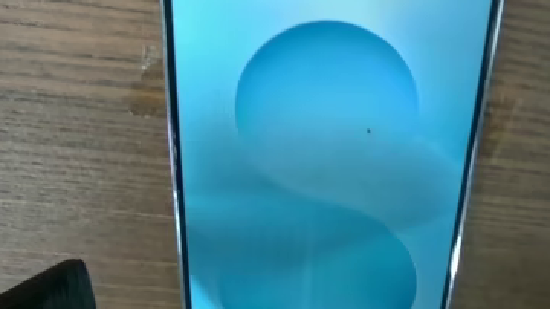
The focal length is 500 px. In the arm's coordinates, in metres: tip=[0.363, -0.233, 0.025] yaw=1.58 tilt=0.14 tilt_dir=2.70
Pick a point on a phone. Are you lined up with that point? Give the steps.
Phone: pixel (335, 126)
Going straight down, the gripper lands at: (326, 209)
Offset right in the image ≈ 0.002 m
Offset up in the image ≈ 0.023 m
Image right, in the arm's axes = (cos(yaw), sin(yaw)) = (cos(1.58), sin(1.58)) = (-0.009, 1.000)
Image up, in the arm's axes = (-sin(yaw), cos(yaw)) = (-1.000, -0.009)
Move = offset right * image right + offset up * image up = 0.002 * (-0.009, 1.000) + 0.023 * (-1.000, -0.009) = (-0.023, 0.002) m
New position = tip + move = (0.363, -0.233) + (-0.023, 0.002) = (0.340, -0.231) m
Distance to move = sqrt((-0.023)^2 + 0.002^2) = 0.023 m
Lined up (within 0.02 m)? 0.023 >= 0.02, so no
